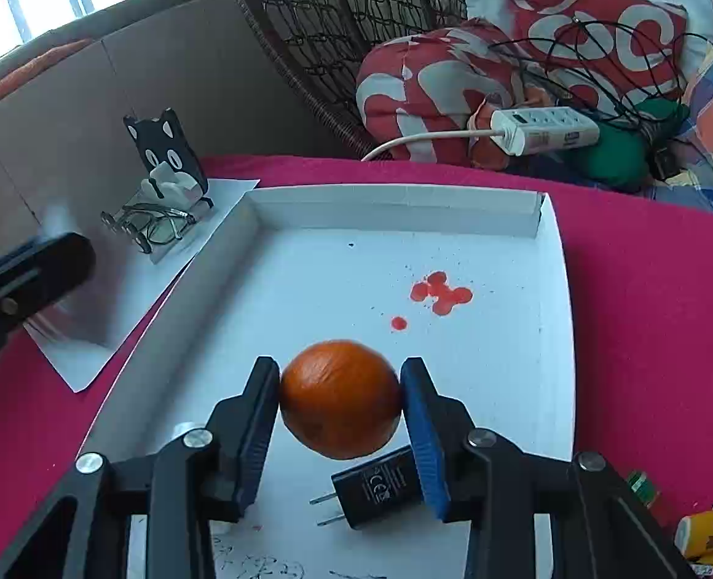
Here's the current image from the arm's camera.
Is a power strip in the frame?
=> yes
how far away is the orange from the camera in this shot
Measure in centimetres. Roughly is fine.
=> approx. 10cm
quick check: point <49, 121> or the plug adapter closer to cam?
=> the plug adapter
